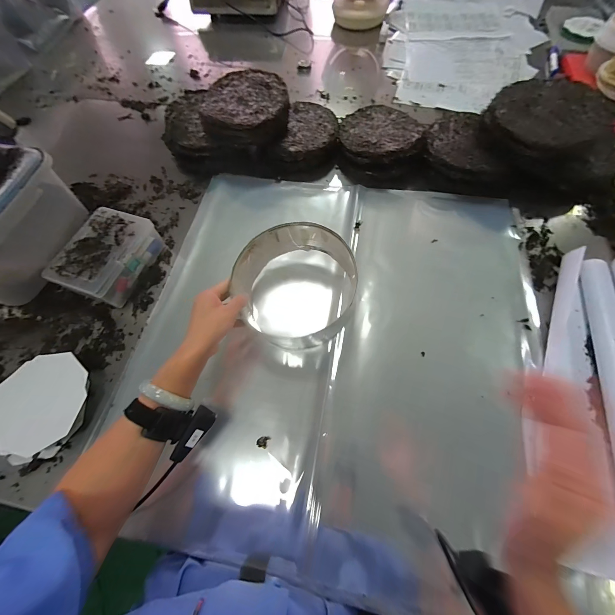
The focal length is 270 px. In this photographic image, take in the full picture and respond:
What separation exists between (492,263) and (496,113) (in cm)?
31.1

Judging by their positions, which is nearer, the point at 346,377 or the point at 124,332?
the point at 346,377

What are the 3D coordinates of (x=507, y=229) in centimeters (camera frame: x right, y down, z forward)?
(42.8, -16.7, 57.4)

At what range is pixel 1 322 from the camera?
531 millimetres

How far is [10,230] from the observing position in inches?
18.83

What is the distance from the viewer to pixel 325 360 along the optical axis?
0.46 metres

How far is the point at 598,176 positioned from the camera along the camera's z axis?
1.902 ft

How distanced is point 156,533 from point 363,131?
0.88m

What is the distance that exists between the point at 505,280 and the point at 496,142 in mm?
289

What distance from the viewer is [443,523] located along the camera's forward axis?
1.345ft

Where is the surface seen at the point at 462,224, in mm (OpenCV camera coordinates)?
(344, -184, 598)

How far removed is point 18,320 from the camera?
532 millimetres

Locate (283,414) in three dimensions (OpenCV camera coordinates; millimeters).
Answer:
(-40, 177, 444)

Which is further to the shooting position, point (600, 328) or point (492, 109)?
point (492, 109)

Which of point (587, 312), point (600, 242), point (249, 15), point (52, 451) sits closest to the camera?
point (52, 451)

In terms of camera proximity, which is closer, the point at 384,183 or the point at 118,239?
the point at 118,239

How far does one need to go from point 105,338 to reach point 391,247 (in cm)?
59.8

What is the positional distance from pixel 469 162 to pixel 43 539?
2.765 ft

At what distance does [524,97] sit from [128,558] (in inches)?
42.80

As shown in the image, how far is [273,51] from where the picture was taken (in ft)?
3.72

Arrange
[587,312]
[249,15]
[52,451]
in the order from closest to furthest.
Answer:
[52,451]
[587,312]
[249,15]

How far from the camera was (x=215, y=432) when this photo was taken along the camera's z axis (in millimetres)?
466

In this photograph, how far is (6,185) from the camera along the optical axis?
47.3 cm
